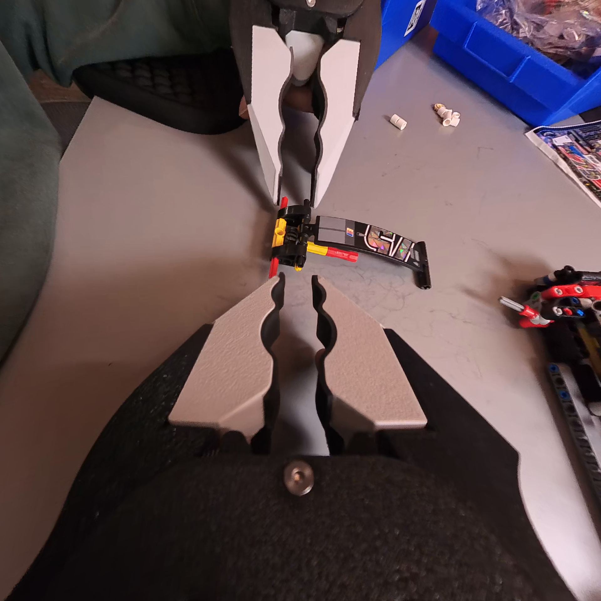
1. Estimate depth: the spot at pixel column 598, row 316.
15.2 cm
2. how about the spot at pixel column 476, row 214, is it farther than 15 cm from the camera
Yes
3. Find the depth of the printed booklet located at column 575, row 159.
27.8 cm
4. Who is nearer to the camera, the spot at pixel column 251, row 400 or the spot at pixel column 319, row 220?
The spot at pixel column 251, row 400
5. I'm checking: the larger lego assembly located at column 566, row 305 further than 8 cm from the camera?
Yes
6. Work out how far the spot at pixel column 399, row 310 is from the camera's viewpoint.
18.0 cm
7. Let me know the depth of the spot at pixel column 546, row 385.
16.7 cm
